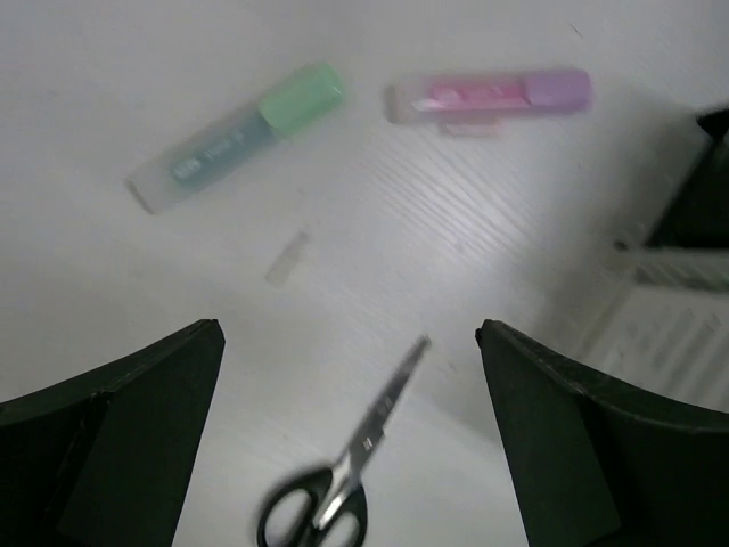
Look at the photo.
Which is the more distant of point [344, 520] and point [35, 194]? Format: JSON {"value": "point [344, 520]"}
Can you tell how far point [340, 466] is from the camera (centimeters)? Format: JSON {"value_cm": 26.4}
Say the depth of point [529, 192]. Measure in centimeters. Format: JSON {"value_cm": 27.1}
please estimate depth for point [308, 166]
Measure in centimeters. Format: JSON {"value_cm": 24.5}
